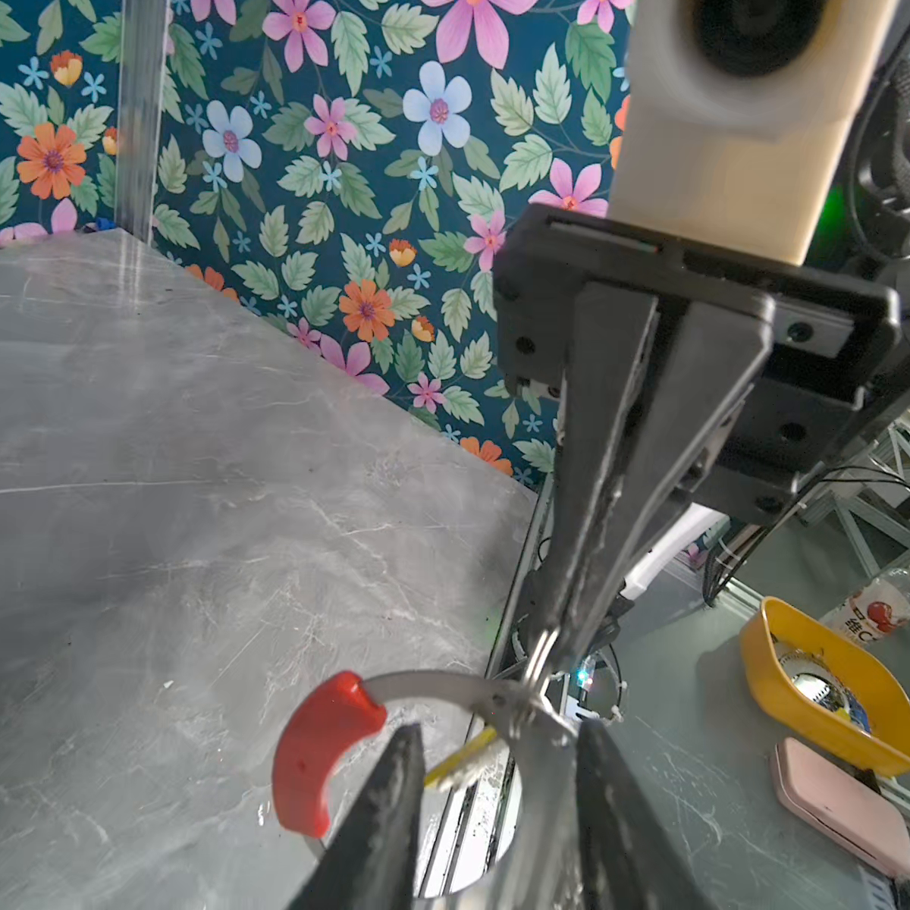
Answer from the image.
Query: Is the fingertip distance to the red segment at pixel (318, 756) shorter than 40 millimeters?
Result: No.
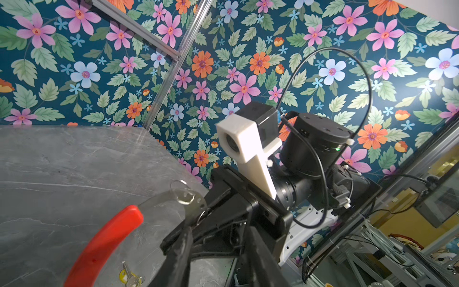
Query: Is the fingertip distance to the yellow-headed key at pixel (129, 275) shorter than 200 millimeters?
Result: No.
